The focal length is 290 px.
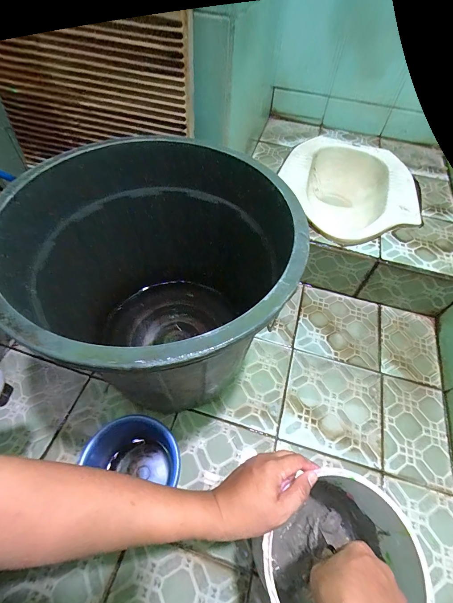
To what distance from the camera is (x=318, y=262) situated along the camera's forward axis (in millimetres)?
699

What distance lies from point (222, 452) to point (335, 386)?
0.27 meters

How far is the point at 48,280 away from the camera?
0.58 metres

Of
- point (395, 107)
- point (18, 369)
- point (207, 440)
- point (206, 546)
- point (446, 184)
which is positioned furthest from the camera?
point (395, 107)

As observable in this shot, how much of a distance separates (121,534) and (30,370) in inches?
19.20

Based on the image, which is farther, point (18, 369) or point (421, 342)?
point (421, 342)

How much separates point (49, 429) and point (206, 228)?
0.50 metres

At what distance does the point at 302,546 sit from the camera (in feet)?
1.40

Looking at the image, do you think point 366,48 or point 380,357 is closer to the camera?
point 380,357

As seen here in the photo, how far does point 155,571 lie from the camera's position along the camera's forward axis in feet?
1.45

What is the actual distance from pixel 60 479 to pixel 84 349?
13.0cm

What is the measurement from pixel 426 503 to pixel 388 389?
202 millimetres

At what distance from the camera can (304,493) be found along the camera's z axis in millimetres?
340

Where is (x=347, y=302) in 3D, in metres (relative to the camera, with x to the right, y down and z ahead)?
(0.320, 0.003, 0.759)

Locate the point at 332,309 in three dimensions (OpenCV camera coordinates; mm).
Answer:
(275, 21, 746)

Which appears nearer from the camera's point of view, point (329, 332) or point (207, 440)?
point (207, 440)

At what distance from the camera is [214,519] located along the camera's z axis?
304mm

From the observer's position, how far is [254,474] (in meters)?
0.34

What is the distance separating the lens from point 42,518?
9.74 inches

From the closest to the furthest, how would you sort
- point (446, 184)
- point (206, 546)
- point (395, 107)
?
point (206, 546)
point (446, 184)
point (395, 107)

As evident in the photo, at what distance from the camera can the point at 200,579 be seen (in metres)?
0.44

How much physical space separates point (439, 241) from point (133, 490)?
82.1 cm

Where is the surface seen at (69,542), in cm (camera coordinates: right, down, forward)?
(-14.0, 21.5, 25.6)
